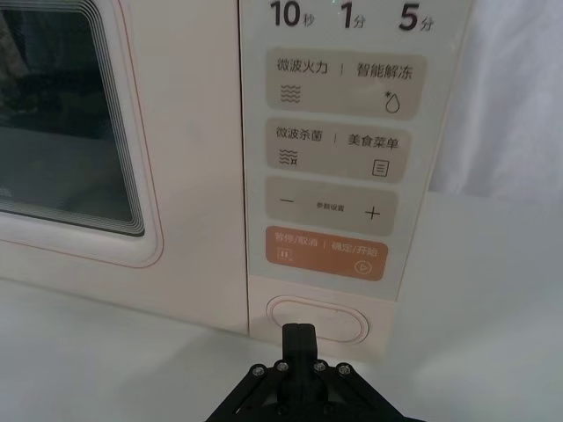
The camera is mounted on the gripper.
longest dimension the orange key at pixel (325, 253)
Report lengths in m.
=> 0.058 meters.
